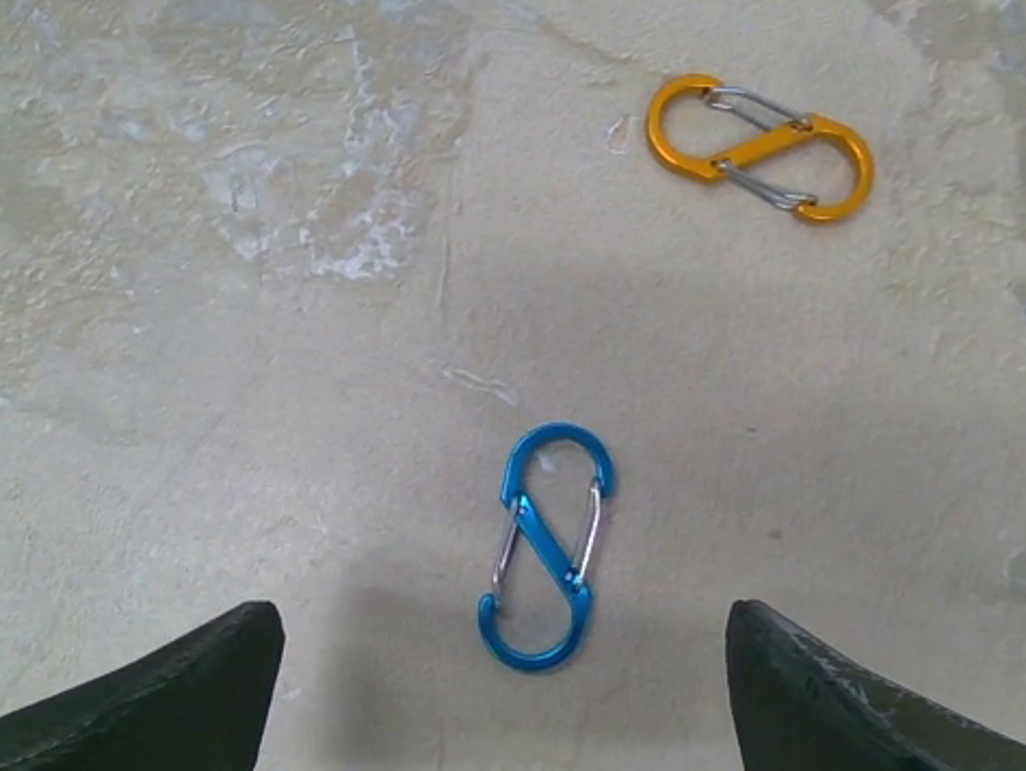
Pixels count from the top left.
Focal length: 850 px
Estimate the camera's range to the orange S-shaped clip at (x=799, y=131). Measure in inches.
7.2 inches

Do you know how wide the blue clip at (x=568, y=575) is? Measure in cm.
1.9 centimetres

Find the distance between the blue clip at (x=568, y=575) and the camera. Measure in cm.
17.6 centimetres

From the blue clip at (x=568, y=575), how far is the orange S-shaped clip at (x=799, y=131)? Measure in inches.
4.3 inches

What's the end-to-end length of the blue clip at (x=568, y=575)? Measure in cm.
5.2 centimetres

